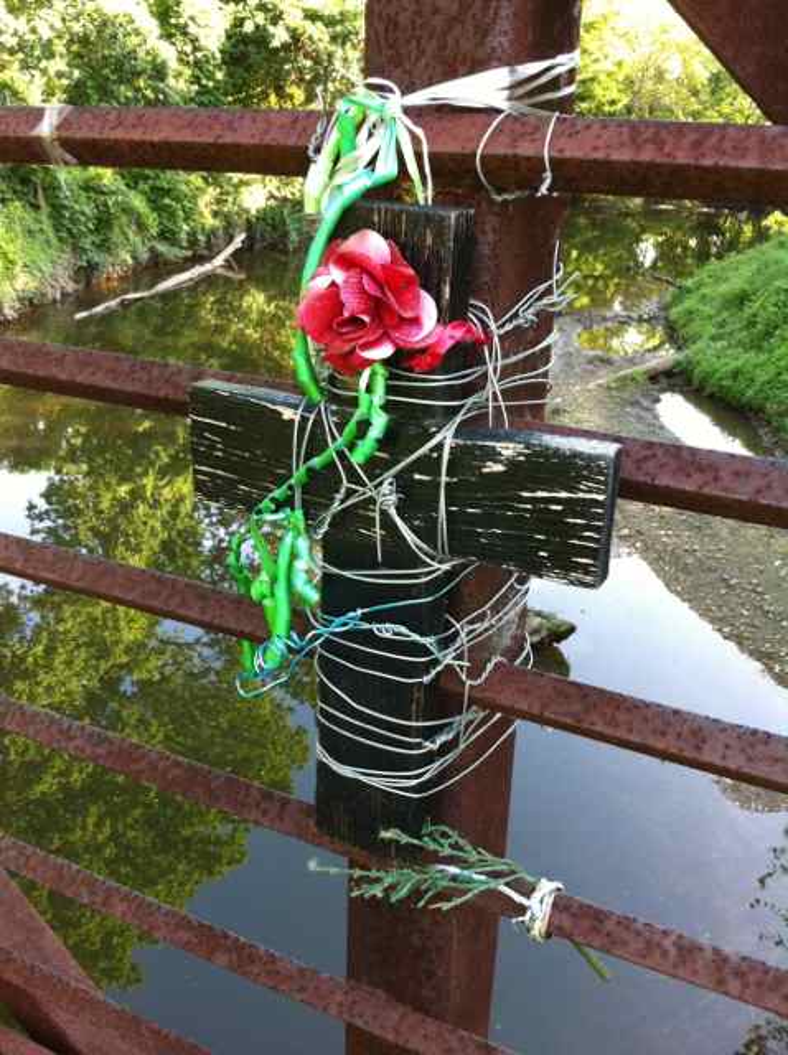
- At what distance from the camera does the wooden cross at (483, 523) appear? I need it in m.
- 1.051 m
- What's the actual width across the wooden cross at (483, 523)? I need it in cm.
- 28.0 cm
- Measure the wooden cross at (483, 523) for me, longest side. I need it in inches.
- 17.1 in
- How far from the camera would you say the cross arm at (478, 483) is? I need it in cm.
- 104.2 cm
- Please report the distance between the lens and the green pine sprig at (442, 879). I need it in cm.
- 116.0 cm
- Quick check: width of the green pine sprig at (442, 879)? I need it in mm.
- 58 mm
